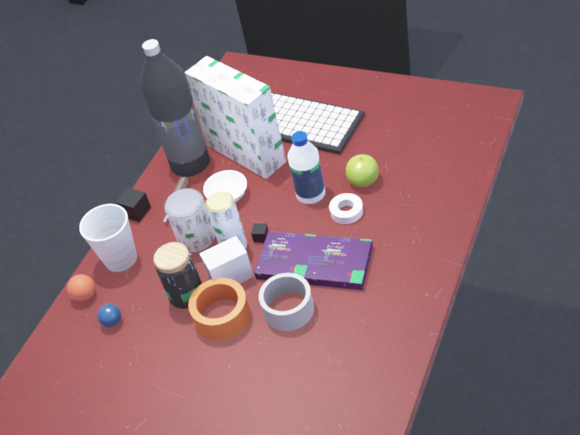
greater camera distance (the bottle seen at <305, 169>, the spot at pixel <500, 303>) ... spot at pixel <500, 303>
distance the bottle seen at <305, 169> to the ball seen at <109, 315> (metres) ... 0.45
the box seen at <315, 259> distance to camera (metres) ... 1.56
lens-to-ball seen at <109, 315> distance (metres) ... 1.52
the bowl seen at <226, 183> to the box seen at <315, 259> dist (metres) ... 0.30
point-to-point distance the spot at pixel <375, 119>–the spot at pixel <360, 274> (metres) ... 0.43
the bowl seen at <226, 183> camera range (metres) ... 1.75
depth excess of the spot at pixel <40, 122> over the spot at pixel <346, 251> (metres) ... 1.87
